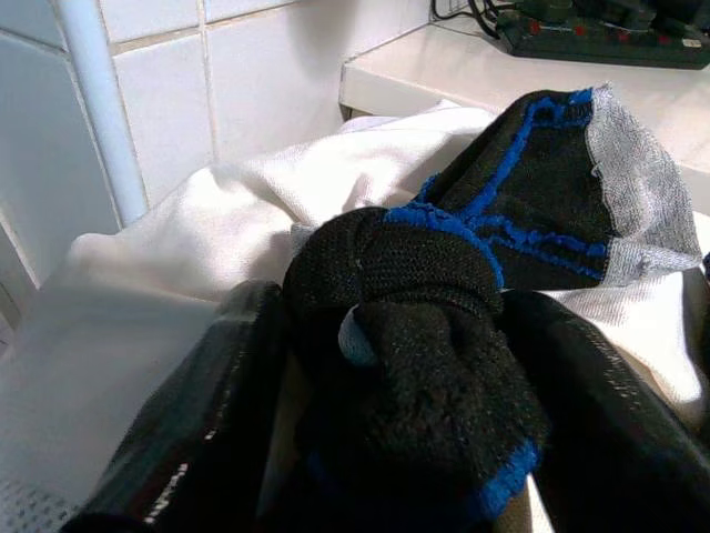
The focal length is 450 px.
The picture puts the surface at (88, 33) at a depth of 7 in.
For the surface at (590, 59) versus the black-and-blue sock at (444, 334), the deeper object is the surface at (590, 59).
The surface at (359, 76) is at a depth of 14 in.
